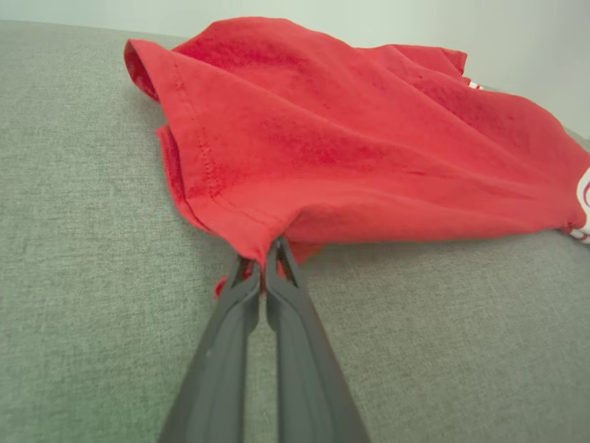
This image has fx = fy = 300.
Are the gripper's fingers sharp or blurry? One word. Blurry
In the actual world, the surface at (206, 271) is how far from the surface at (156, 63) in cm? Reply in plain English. I get 12.0 centimeters.
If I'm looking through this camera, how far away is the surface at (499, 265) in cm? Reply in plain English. 18.9 centimeters from the camera.
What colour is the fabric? The fabric is red.
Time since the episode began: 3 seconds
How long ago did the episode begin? The episode began 3 seconds ago.
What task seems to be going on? Handling a piece of cloth
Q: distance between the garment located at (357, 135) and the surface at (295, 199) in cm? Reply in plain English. The distance is about 7.8 centimeters.
